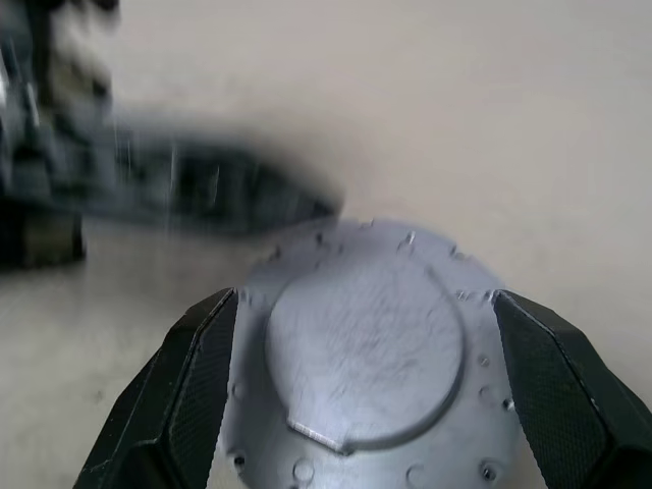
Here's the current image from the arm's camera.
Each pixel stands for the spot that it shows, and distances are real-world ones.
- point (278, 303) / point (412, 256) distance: 4.0 cm
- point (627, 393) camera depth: 6.7 cm
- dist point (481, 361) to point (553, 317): 2.2 cm
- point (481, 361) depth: 9.9 cm
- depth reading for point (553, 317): 8.6 cm
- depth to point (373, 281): 11.1 cm
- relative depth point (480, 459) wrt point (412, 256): -2.7 cm
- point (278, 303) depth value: 11.0 cm
